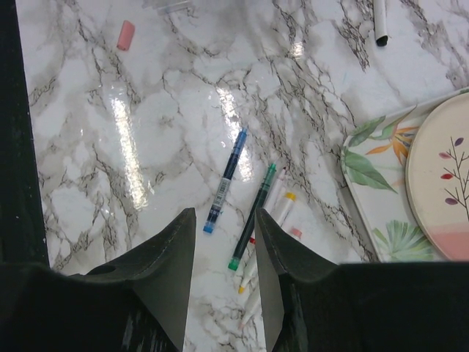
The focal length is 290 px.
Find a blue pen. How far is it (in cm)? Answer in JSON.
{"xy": [227, 179], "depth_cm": 29.6}
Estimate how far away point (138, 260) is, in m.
0.083
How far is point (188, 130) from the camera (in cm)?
31.1
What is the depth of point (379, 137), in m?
0.316
